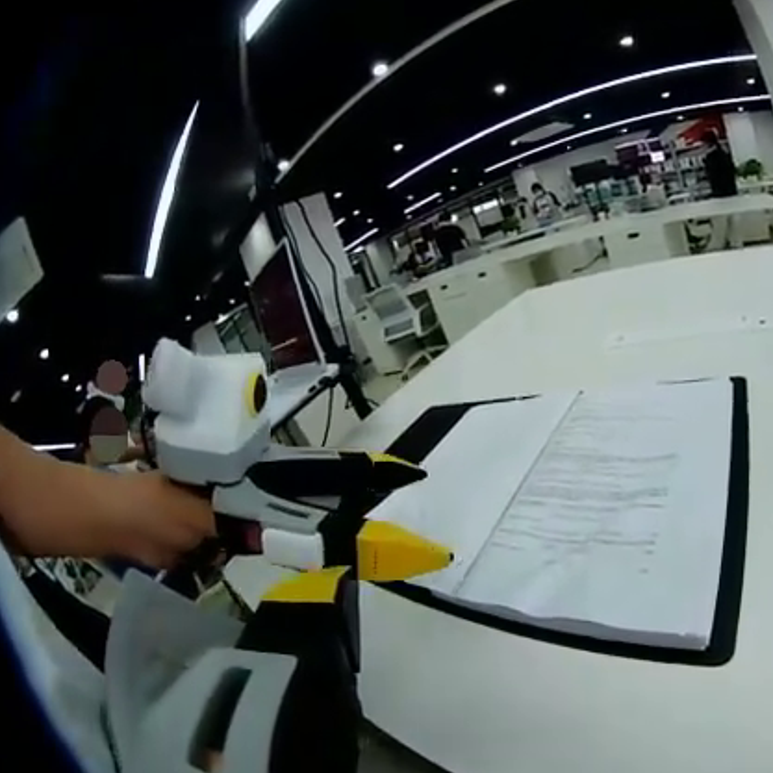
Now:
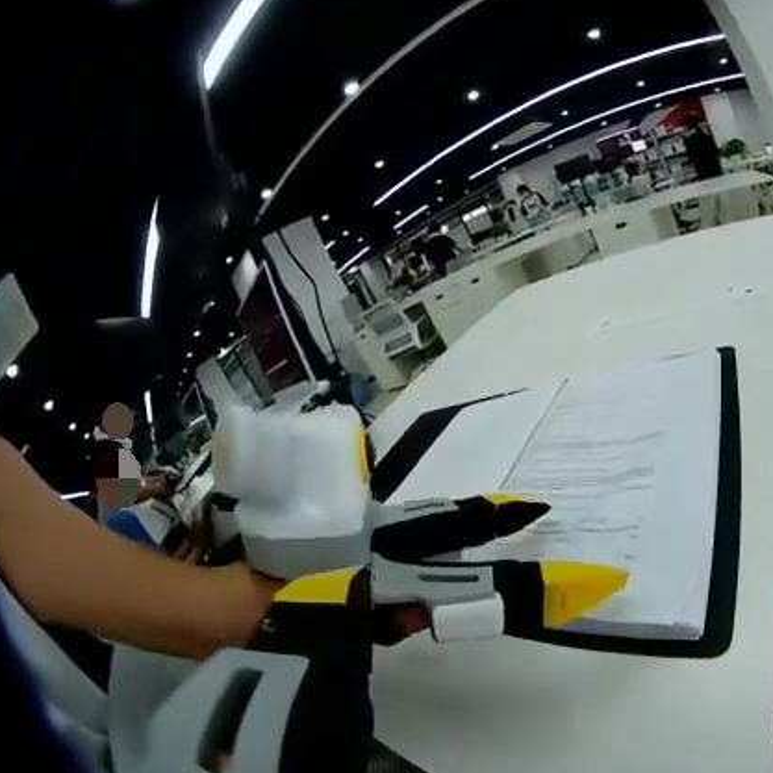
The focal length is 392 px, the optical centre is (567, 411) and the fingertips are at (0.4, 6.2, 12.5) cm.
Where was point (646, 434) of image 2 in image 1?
[660, 455]
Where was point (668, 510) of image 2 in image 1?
[681, 530]
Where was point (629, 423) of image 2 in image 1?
[643, 442]
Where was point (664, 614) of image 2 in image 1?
[676, 625]
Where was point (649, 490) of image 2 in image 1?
[663, 509]
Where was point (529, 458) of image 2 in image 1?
[544, 467]
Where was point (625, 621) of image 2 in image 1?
[638, 629]
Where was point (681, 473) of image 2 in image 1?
[693, 495]
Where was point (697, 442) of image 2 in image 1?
[709, 467]
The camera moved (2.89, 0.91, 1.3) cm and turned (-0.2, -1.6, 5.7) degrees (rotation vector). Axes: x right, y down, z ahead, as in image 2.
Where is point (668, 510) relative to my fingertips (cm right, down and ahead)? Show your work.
In image 1: (681, 530)
Lens distortion: too large to triangulate
Estimated depth ≈ 24.1 cm
Right of the camera ≈ 6.5 cm
Down from the camera ≈ 6.4 cm
Offset = (right, down, depth) − fingertips = (6.5, 6.4, 24.1) − (0.4, 6.2, 12.5) = (6.1, 0.2, 11.6) cm
Between the fingers? no
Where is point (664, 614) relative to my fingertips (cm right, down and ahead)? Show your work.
In image 1: (676, 625)
Lens distortion: too large to triangulate
Estimated depth ≈ 18.1 cm
Right of the camera ≈ 5.1 cm
Down from the camera ≈ 10.6 cm
Offset = (right, down, depth) − fingertips = (5.1, 10.6, 18.1) − (0.4, 6.2, 12.5) = (4.7, 4.4, 5.6) cm
Between the fingers? no
